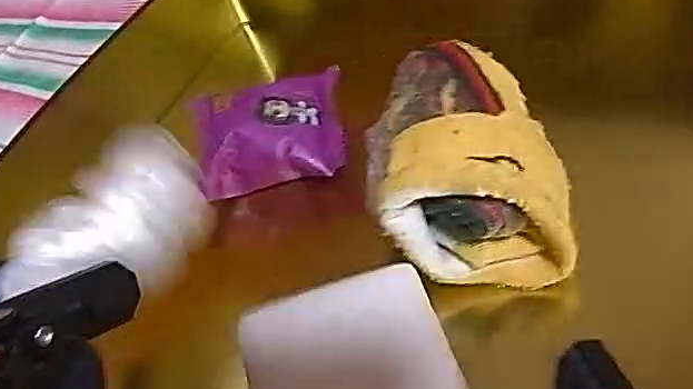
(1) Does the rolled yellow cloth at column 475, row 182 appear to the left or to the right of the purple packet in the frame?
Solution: right
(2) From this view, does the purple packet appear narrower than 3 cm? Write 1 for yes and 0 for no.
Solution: 0
